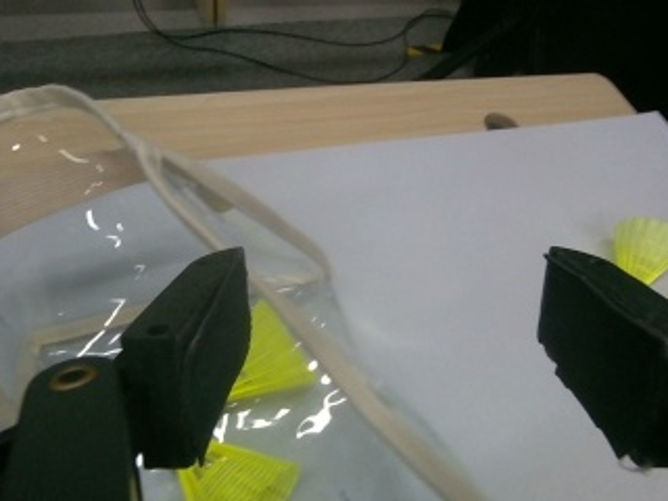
1. i need the depth for point (424, 32)
(Unit: centimetres)
180.2 cm.
2. From where this photo was taken, how far away is point (600, 324)? (Unit: centimetres)
7.8 cm.
3. Okay, how far behind point (220, 282) does point (550, 172) sit? (Unit: centimetres)
40.0 cm.
4. Point (591, 355) nearer to the lens than point (491, 368)? (yes/no)
Yes.
5. Could you estimate how far point (460, 399) is from the camera? (Unit: centimetres)
33.1 cm.
6. Taking depth into account, what's the distance between point (600, 324) and point (591, 355)? (Unit: centimetres)
0.7 cm.
